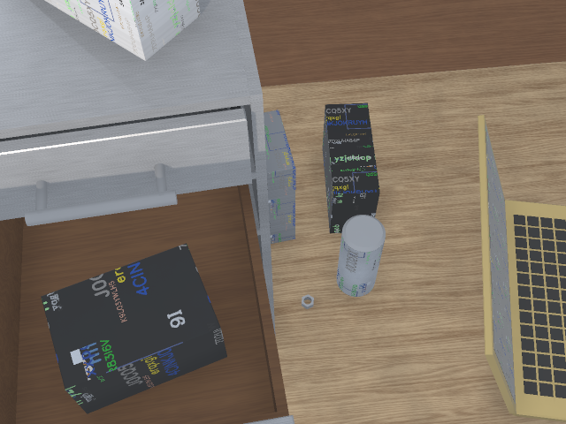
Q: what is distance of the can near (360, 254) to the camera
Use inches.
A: ~32.3 inches.
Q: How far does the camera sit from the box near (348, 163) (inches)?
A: ~36.0 inches.
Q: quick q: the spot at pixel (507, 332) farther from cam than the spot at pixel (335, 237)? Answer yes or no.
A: No.
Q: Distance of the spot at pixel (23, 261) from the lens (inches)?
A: ~24.6 inches.
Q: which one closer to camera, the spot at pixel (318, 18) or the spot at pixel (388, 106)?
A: The spot at pixel (388, 106).
